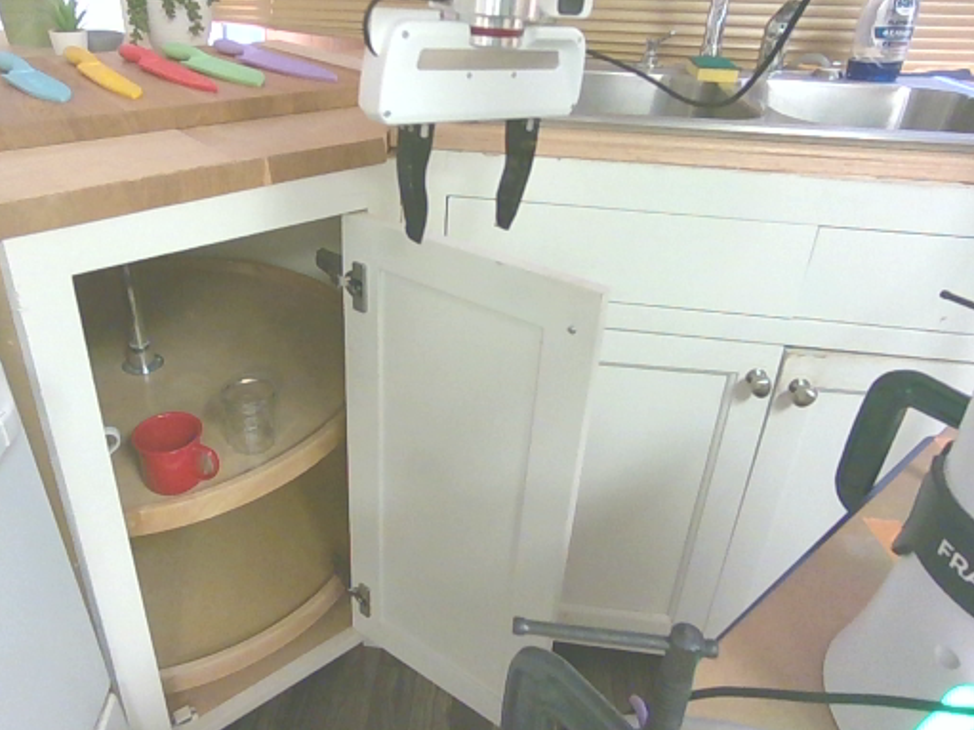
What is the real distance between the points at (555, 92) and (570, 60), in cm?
2.8
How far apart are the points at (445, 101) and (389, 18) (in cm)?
7.4
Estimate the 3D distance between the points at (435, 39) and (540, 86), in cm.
11.4
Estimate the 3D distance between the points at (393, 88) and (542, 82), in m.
0.143
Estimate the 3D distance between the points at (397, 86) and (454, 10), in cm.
7.0
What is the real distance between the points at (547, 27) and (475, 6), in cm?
7.4
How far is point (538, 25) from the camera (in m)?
0.570
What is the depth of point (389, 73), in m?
0.525
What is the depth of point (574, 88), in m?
0.624
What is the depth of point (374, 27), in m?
0.521
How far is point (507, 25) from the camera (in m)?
0.550
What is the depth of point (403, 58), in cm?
52.6
